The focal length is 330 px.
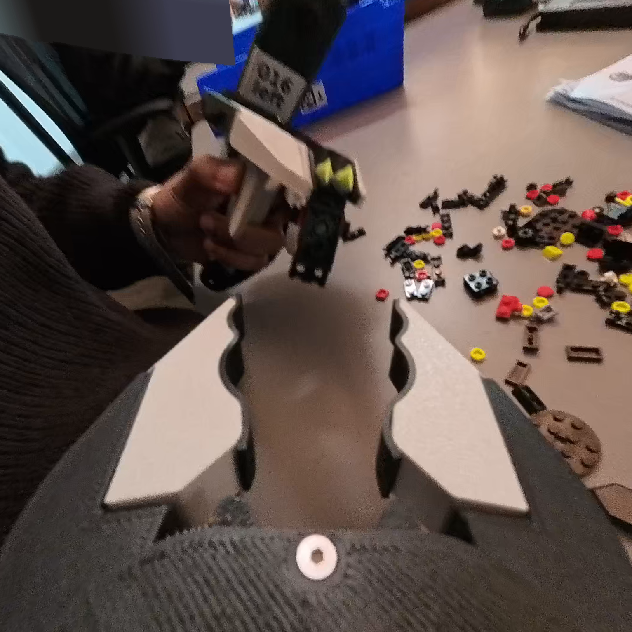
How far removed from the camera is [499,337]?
8.15 inches

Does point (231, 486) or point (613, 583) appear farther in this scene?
point (231, 486)

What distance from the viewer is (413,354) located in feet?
0.318

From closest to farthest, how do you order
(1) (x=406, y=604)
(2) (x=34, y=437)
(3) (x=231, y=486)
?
(1) (x=406, y=604) → (3) (x=231, y=486) → (2) (x=34, y=437)

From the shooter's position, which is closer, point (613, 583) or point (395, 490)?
point (613, 583)

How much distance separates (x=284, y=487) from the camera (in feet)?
0.624

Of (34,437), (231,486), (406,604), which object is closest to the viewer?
(406,604)

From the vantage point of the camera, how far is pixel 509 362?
19.5cm

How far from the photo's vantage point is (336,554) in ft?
0.162

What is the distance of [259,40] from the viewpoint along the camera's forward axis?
0.220 m

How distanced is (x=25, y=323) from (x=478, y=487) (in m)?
0.208

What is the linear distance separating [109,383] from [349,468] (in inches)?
5.47

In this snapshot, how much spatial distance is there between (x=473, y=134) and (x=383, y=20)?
0.673 feet

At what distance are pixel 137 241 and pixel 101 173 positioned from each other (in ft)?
0.252

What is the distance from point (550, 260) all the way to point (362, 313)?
0.134 m

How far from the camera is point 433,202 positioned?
0.983 ft

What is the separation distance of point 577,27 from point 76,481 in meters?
0.646

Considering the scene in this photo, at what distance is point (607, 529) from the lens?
0.055 metres

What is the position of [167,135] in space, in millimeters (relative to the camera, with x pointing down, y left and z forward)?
(-490, 404, 936)

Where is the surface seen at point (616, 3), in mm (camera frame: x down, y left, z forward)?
(-354, -343, 388)

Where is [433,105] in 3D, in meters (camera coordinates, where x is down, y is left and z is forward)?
(-0.260, -0.148, 0.423)

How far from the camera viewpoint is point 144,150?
97.5cm
